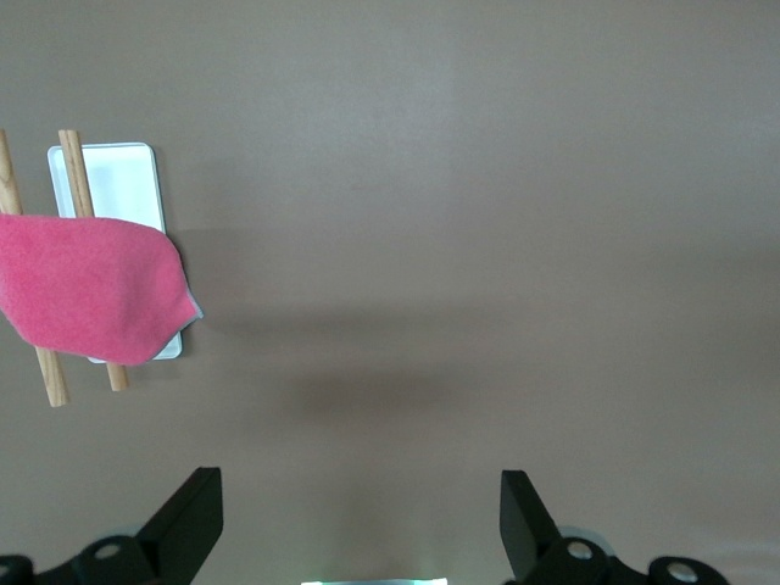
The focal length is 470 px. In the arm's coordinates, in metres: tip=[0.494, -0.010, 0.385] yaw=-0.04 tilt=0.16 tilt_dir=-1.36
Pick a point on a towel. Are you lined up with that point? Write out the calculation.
Towel: pixel (93, 287)
Spot straight below the gripper: (370, 272)
Error right in the picture ≈ -0.250 m
Error up in the picture ≈ 0.015 m, after correcting for the viewing angle (in raw pixels, the point is below the landing spot)
Picture right, in the arm's axes = (cos(yaw), sin(yaw)) = (cos(-0.04), sin(-0.04)) = (0.999, -0.040)
Picture up, in the arm's axes = (-sin(yaw), cos(yaw)) = (0.040, 0.999)
Move = error right × picture right + error up × picture up = -0.250 × (0.999, -0.040) + 0.015 × (0.040, 0.999) = (-0.249, 0.025) m
New position = tip + move = (0.494, -0.010) + (-0.249, 0.025) = (0.245, 0.015) m
Distance to move = √((-0.249)² + 0.025²) = 0.250 m
Lined up (within 0.02 m)? 0.250 ≥ 0.02, so no
